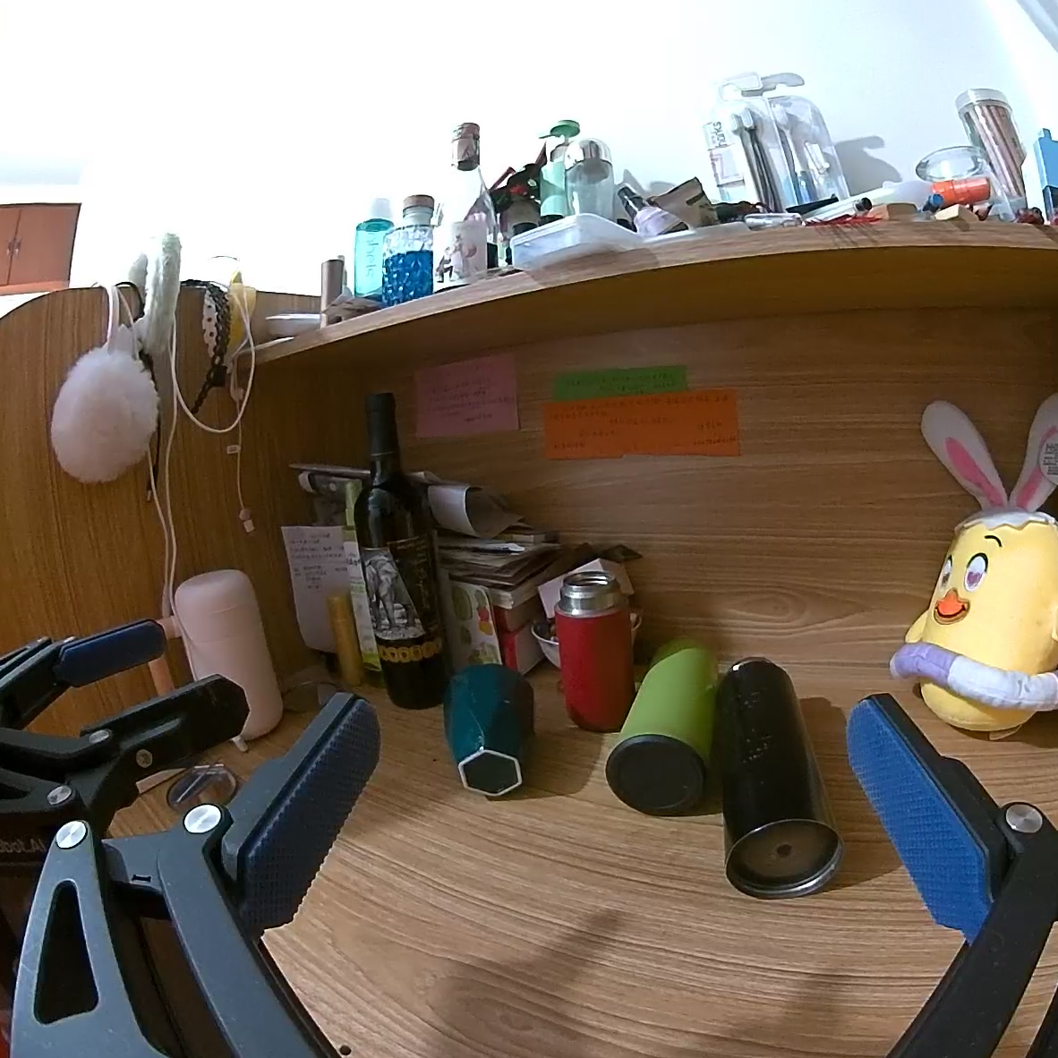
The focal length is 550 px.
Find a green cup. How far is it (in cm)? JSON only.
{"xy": [669, 726], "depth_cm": 33.6}
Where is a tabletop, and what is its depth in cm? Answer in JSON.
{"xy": [588, 936], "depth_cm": 23.8}
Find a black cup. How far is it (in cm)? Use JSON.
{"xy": [772, 789], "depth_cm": 26.7}
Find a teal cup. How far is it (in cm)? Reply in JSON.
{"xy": [485, 726], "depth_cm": 36.3}
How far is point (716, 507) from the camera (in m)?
0.539
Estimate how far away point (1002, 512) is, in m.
0.360
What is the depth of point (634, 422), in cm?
54.9
